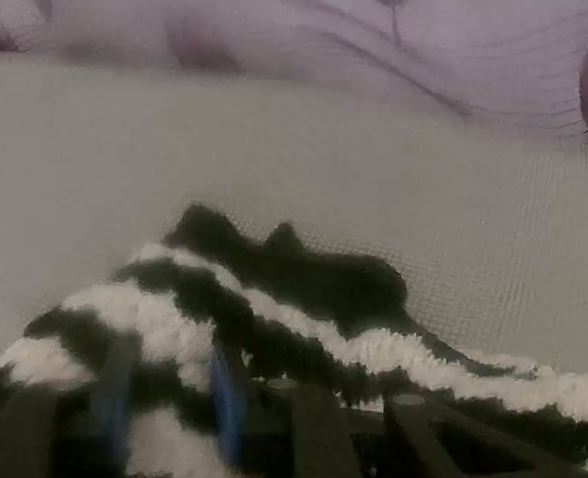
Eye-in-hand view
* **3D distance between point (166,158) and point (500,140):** 0.196 m
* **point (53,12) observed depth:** 0.423 m
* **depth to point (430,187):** 0.293 m
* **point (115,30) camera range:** 0.414 m
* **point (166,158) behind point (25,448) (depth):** 0.260 m
